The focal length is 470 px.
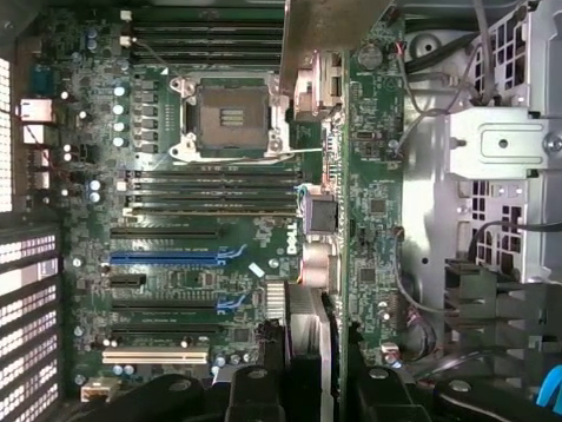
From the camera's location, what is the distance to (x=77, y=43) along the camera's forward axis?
38.0cm

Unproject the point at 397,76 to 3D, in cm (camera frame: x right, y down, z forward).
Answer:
(9.8, -11.3, 38.6)

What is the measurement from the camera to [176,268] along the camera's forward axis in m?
0.39

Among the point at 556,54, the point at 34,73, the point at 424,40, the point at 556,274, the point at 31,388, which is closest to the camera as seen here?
the point at 556,274

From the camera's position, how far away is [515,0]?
365 mm

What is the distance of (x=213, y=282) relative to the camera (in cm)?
39.1

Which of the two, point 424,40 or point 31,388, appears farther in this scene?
point 424,40

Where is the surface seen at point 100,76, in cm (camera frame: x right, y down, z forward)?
(-14.9, -11.2, 38.1)

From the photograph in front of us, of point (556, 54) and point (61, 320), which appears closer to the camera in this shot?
point (556, 54)

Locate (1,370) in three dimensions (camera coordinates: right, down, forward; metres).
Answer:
(-0.182, 0.104, 0.301)

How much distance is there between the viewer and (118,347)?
1.274 ft

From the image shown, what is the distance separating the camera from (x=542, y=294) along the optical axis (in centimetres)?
31.4

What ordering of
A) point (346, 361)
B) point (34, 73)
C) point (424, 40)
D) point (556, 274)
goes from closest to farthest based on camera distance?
point (346, 361)
point (556, 274)
point (34, 73)
point (424, 40)

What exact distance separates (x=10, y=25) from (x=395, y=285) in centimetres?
35.0

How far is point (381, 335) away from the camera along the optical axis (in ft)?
1.30

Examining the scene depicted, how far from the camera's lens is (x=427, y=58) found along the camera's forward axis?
393mm

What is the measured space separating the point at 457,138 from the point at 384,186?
91 millimetres

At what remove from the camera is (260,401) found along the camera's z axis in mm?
95

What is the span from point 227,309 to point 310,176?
0.427 feet

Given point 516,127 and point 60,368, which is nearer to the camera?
point 516,127

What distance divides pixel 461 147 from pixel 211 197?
0.20 metres

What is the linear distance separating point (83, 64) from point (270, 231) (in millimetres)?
208

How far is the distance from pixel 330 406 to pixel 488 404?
0.121 ft
